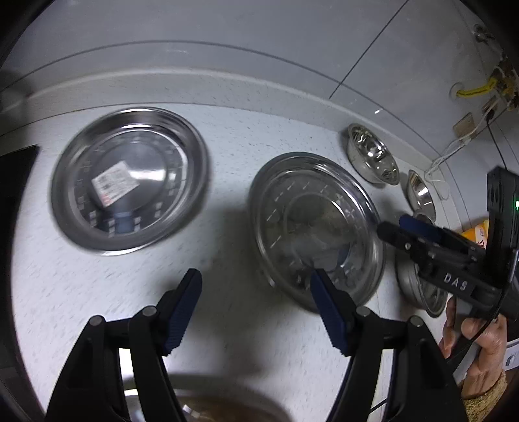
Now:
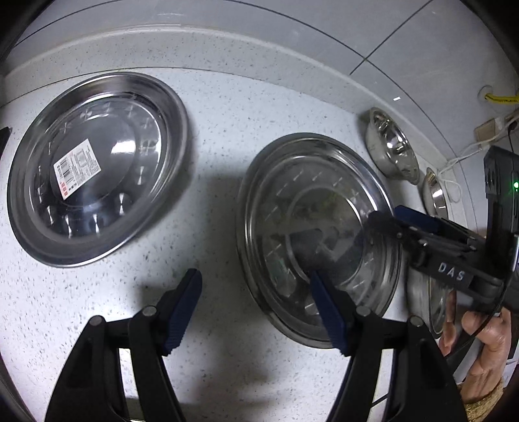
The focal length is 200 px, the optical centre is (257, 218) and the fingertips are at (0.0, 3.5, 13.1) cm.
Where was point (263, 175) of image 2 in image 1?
[264, 186]
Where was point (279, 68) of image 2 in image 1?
[270, 100]
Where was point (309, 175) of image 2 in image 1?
[299, 185]
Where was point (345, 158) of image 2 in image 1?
[328, 169]
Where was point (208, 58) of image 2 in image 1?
[213, 96]
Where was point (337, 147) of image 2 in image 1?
[322, 162]
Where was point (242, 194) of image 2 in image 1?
[249, 201]
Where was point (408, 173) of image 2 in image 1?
[388, 176]
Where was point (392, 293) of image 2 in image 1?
[381, 274]
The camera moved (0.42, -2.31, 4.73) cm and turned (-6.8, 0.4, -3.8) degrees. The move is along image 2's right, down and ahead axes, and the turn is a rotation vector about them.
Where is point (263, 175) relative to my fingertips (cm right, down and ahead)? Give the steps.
In image 1: (264, 186)
Lens distortion: small
With the camera's turn undone = (264, 186) rotated by (6.8, -0.4, 3.8) degrees = (266, 162)
Shift in y = 162 − 175 = -13 px
Pixels from centre = 162 − 218 = -56 px
Depth = (focal length × move down − pixels from centre × move ahead) / shift = (200 × (-2.31) − (-56) × 4.73) / (-13) = (-462 − (-264.88)) / (-13) = -197.12 / (-13) = 15.2 cm
Right of the camera = (x − centre x) × depth / focal length = (263 − 257) × 15.2 / 200 = 0.5 cm
Down from the camera = (y − centre y) × depth / focal length = (175 − 218) × 15.2 / 200 = -3.3 cm
Offset = (right, down, depth) − fingertips = (0.5, -3.3, 15.2) − (0.0, 3.5, 13.1) = (0.5, -6.8, 2.1) cm
If I closed now, would that point be between the fingertips? no
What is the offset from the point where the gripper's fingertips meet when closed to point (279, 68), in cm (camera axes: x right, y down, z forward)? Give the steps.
In image 1: (270, 100)
Lens distortion: too large to triangulate
Depth ≈ 18.2 cm
Right of the camera ≈ 2.5 cm
Down from the camera ≈ -17.2 cm
Offset = (right, down, depth) − fingertips = (2.5, -17.2, 18.2) − (0.0, 3.5, 13.1) = (2.5, -20.7, 5.1) cm
If I closed now, would that point be between the fingertips? no
